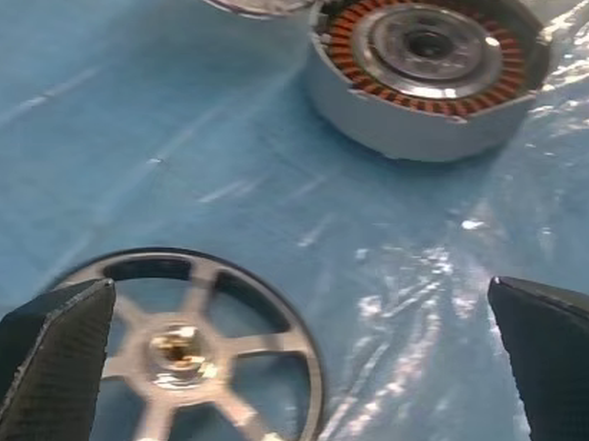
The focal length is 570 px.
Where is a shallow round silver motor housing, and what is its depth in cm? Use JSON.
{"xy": [427, 72], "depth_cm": 21.1}
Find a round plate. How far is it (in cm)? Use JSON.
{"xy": [172, 357], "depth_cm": 16.2}
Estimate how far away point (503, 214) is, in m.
0.21
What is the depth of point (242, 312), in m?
0.19
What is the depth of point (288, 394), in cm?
17.5
